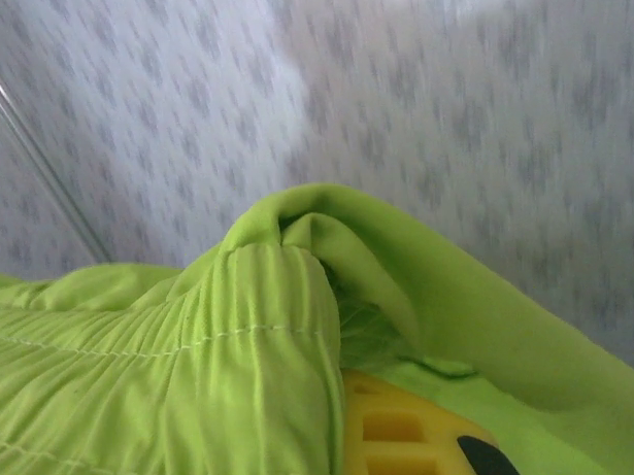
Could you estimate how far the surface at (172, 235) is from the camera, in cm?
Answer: About 76.4 centimetres.
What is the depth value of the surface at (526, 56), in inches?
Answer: Around 15.4 inches.
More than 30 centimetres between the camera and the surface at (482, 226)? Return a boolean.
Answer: true
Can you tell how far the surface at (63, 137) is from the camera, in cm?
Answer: Roughly 75.4 centimetres from the viewpoint.
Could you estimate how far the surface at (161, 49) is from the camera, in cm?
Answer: Approximately 56.8 centimetres.
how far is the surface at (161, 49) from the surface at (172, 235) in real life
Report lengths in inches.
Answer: About 13.0 inches, straight-line.
